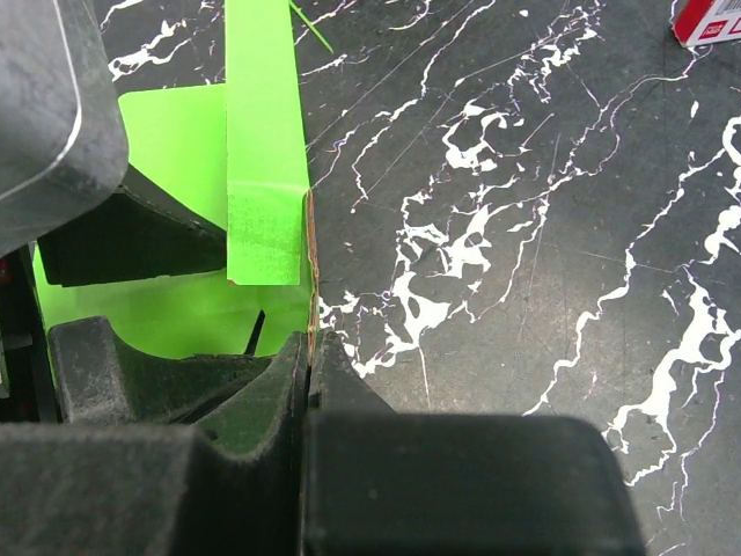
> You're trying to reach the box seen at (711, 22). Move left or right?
right
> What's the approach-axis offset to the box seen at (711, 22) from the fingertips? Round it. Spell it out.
seventeen centimetres
